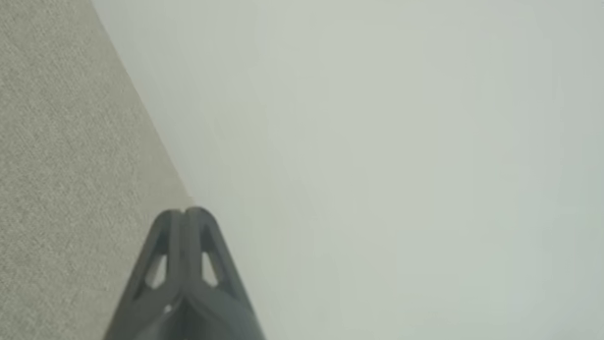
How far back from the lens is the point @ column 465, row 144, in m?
0.709
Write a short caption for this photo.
Grey gripper near two plain surfaces
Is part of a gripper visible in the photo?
Yes, at the bottom.
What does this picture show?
A dark grey gripper points toward a plain pale surface that meets a speckled beige-grey surface along a slanted edge.
